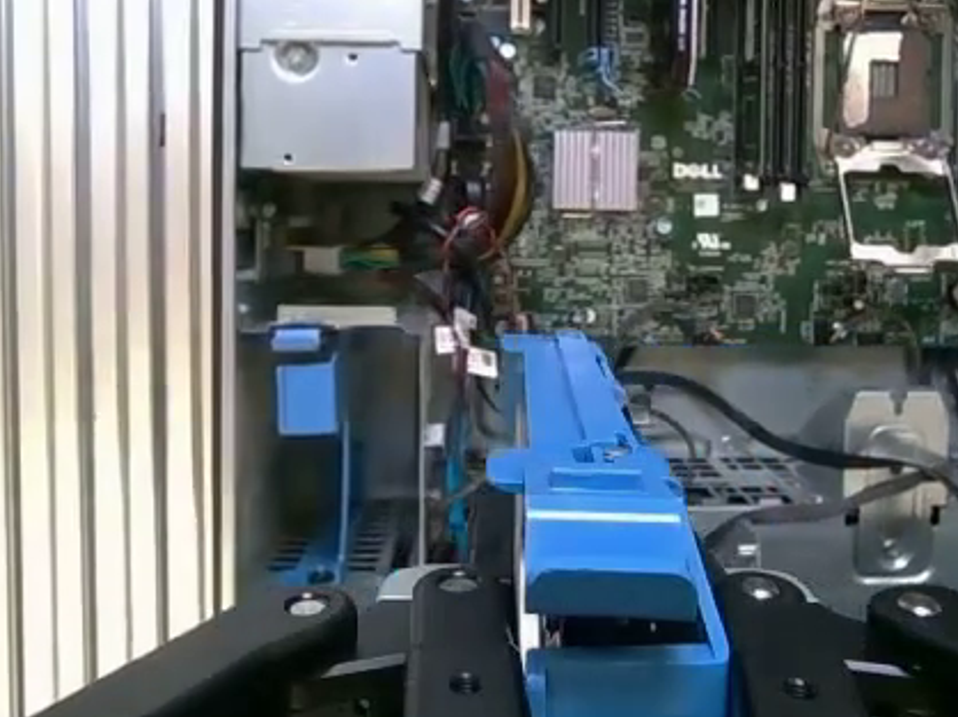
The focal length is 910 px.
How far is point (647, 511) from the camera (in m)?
0.106
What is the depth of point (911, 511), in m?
0.410
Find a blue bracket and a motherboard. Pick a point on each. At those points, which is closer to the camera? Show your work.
Blue bracket: at (613, 553), depth ≈ 9.9 cm
Motherboard: at (775, 65), depth ≈ 48.5 cm
Depths: 9.9 < 48.5
Answer: blue bracket
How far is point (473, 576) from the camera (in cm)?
10.7
